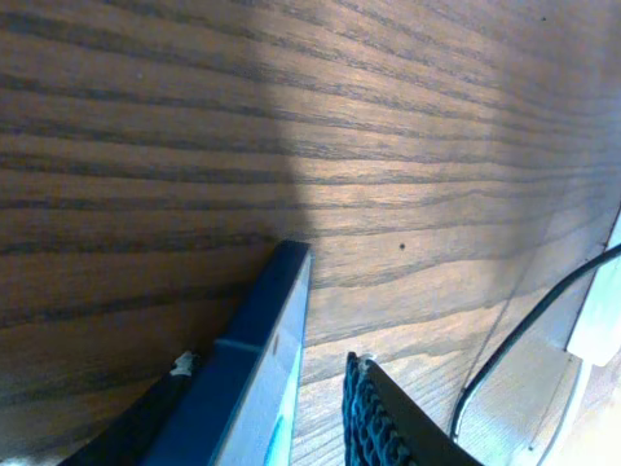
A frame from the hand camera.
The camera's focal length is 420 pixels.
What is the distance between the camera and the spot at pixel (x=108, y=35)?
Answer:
61mm
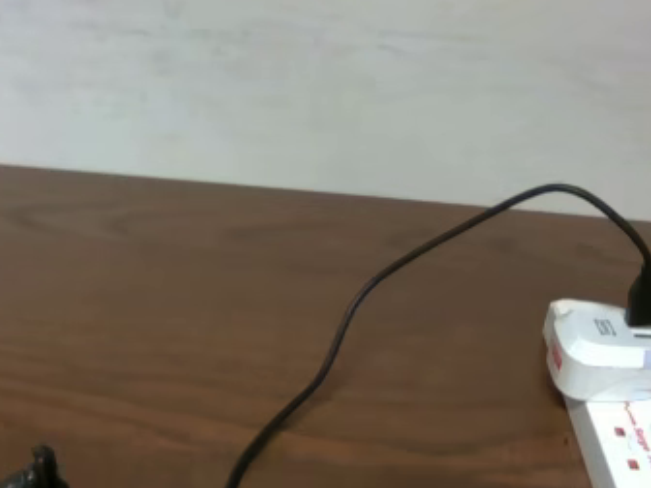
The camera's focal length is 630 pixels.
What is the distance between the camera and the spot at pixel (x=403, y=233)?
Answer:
553mm
